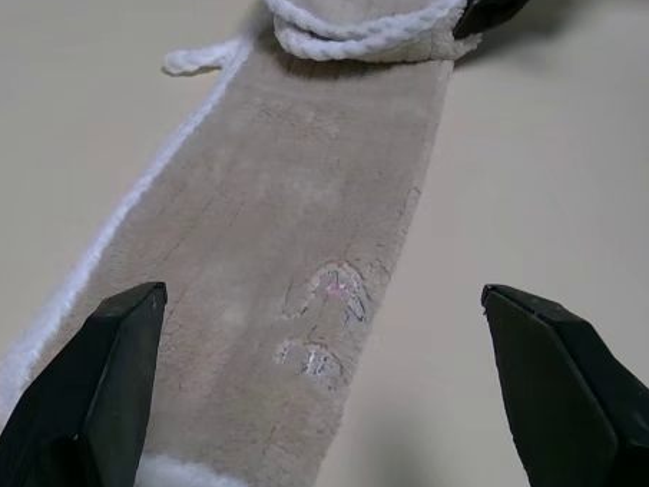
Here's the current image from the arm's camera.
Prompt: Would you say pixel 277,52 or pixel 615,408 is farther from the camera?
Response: pixel 277,52

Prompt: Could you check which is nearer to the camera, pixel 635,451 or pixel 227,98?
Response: pixel 635,451

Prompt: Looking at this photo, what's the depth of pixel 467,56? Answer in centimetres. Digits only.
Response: 29.0

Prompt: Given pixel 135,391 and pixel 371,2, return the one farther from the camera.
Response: pixel 371,2

